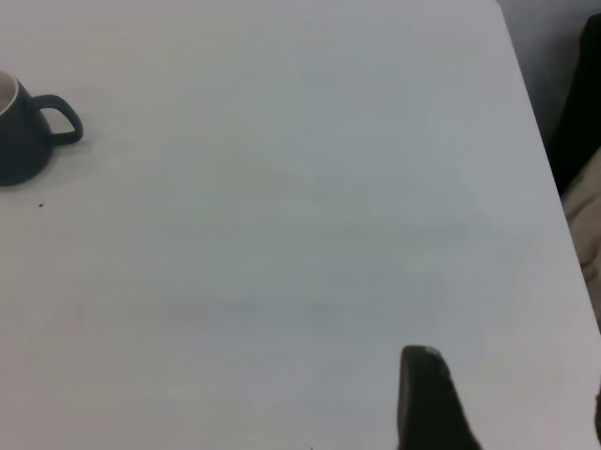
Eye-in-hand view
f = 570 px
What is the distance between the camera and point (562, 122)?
~948 millimeters.
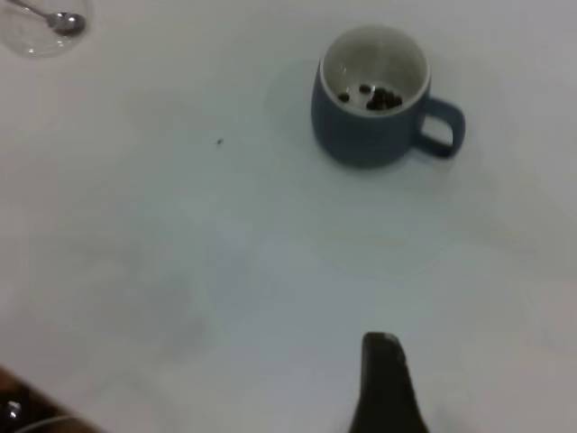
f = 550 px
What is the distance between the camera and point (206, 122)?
~483 millimeters.
